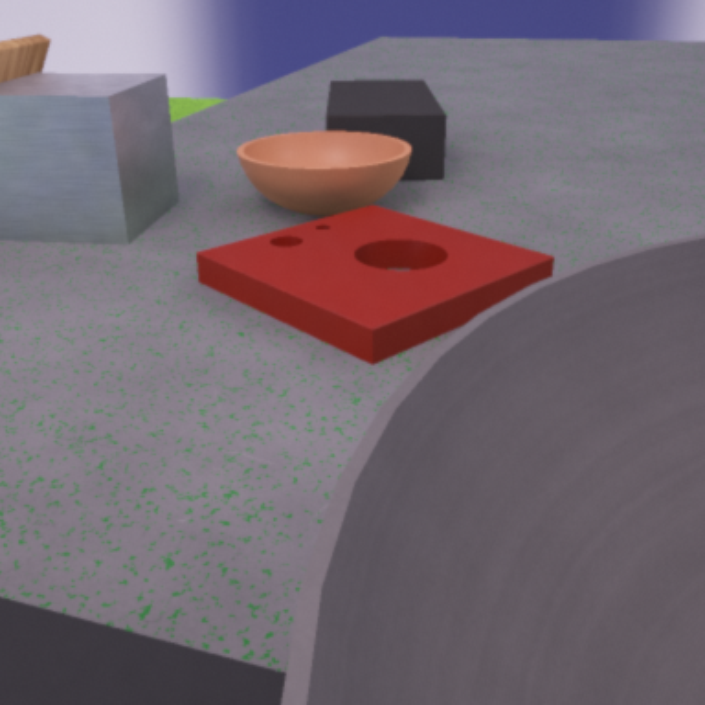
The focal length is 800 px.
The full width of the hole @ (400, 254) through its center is 1.4 in.
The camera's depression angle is 26 deg.
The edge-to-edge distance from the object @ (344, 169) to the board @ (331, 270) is 0.4 in.
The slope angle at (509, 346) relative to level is 72 deg.
